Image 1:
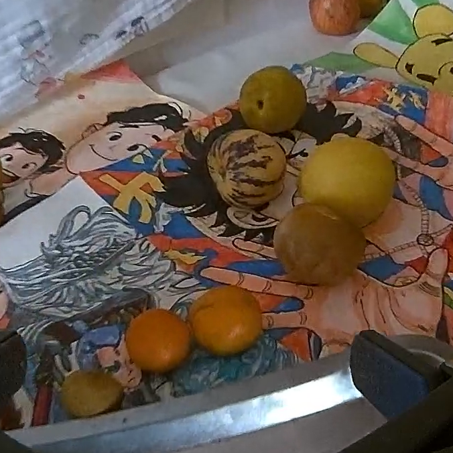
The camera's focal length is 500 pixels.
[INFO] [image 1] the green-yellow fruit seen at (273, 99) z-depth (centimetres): 37.5
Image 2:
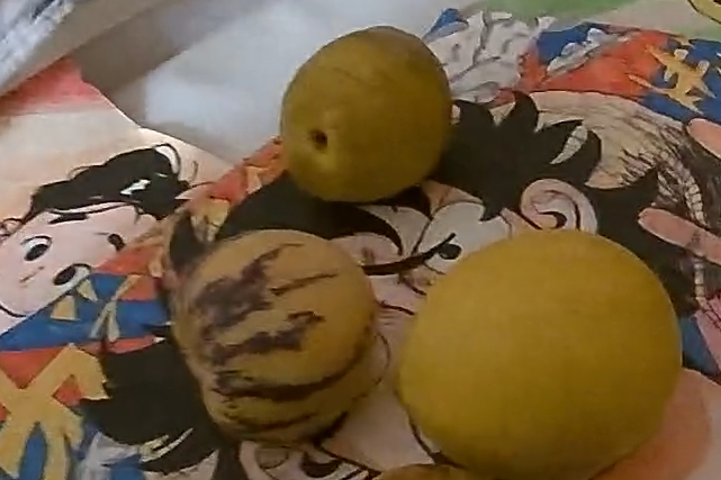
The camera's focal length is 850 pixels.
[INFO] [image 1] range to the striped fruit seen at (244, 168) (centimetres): 31.4
